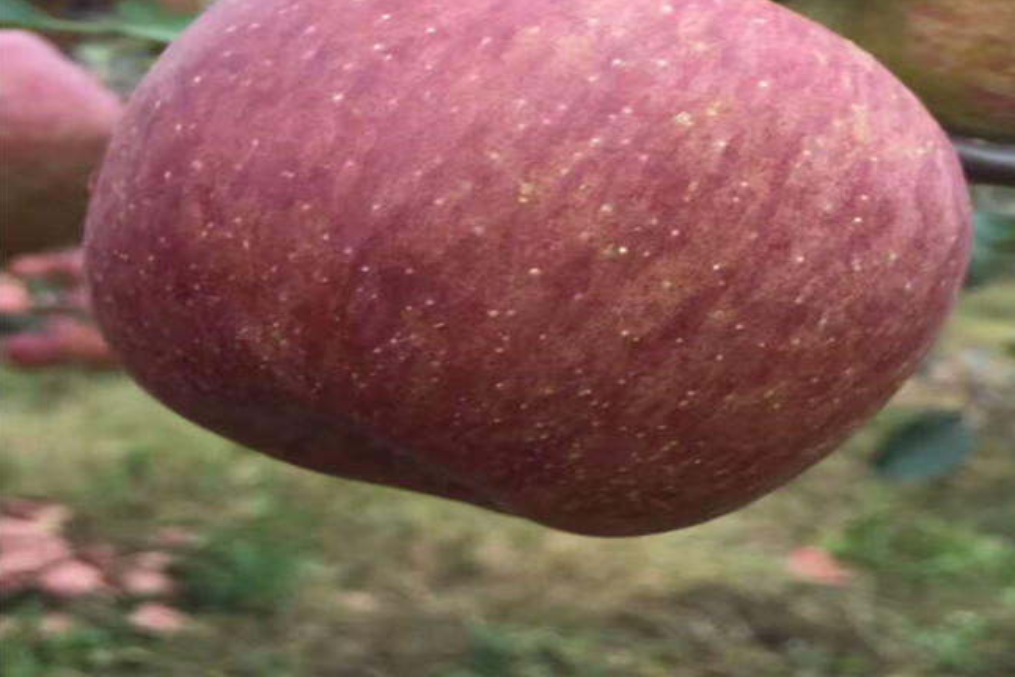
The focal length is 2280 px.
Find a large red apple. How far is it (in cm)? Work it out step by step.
Pixel: (527, 231)
Edges: (93, 200), (960, 263)
Span in the image = √((960 − 93)² + (263 − 200)²) = 869 px
Actual span ≈ 9.5 cm
Distance = focal length × actual span ÷ span in the image = 2280 × 9.5 ÷ 869 = 24.9 cm
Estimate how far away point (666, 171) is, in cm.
24.6
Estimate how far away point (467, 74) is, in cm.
24.8
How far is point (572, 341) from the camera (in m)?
0.246
